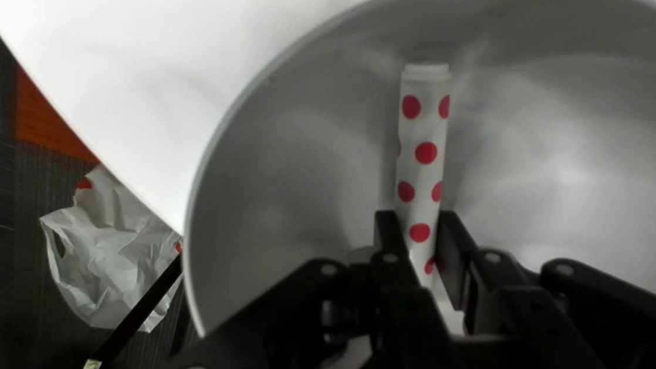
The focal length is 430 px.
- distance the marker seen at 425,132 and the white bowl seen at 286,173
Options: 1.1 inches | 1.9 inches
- 1.9 inches
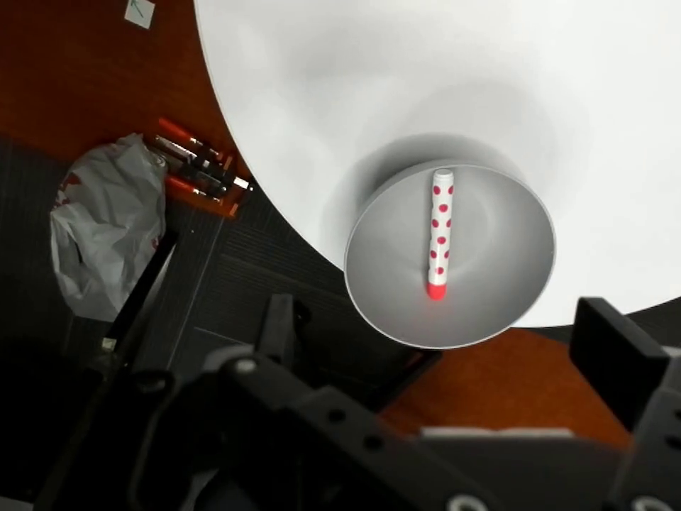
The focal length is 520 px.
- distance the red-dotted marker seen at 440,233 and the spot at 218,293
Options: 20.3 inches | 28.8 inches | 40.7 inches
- 40.7 inches
